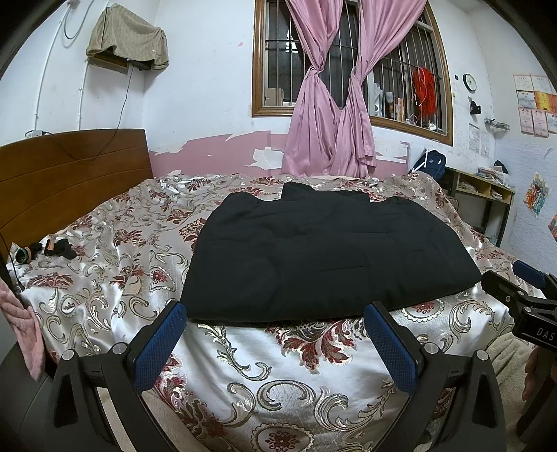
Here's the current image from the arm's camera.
Please report the distance between the lens and the surface at 366,177. A rough figure will do. Use a full sentence. The surface at 366,177 appears at a camera distance of 138 cm.
Please report the distance between the lens and the black garment at 327,254. A rough figure will do. Use a full sentence. The black garment at 327,254 appears at a camera distance of 29 cm.
Please report the distance between the lens and the surface at 256,269. A rough figure will do. Use a full sentence. The surface at 256,269 appears at a camera distance of 29 cm.
Please report the distance between the lens and the shiny flowered bedcover at 115,250. A rough figure will do. Use a full sentence. The shiny flowered bedcover at 115,250 appears at a camera distance of 55 cm.
Please report the distance between the lens and the surface at 209,264. A rough figure will do. Use a full sentence. The surface at 209,264 appears at a camera distance of 30 cm.
Please report the distance between the lens and the surface at 125,109. A rough figure will do. Use a full sentence. The surface at 125,109 appears at a camera distance of 102 cm.
The surface at 414,241 is how far from the camera? A rough figure will do. Use a full sentence. The surface at 414,241 appears at a camera distance of 31 cm.
